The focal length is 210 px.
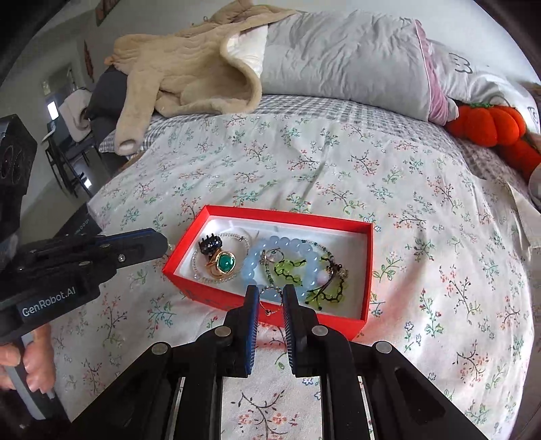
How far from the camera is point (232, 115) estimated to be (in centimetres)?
43.4

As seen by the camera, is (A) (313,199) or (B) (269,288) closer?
(B) (269,288)

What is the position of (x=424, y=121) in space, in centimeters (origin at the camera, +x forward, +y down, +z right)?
(44.7, -37.0, 48.5)

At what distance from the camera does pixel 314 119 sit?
0.386 m

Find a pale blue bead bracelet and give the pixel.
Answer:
[305, 250]

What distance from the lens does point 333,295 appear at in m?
0.152

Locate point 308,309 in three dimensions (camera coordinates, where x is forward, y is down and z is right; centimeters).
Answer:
(9.9, 3.6, 1.8)

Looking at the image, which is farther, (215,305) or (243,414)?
(215,305)

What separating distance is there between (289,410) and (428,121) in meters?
0.800

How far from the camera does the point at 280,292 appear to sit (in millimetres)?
163

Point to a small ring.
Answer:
(270, 299)

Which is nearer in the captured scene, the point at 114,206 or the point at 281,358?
the point at 281,358

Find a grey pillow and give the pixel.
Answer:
[338,58]

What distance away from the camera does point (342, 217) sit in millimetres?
250

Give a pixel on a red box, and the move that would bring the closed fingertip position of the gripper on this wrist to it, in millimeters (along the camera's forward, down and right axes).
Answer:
(216, 297), offset (41, 15, -49)

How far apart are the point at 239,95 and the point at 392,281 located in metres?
0.603

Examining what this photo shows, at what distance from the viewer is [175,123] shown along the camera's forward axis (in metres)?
0.566

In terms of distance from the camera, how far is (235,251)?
8.12 inches

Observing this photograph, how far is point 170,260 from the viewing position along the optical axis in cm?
18.3

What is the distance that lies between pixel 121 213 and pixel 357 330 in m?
0.419

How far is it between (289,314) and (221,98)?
0.679 m

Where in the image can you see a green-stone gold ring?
[225,262]

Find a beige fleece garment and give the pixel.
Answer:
[189, 74]
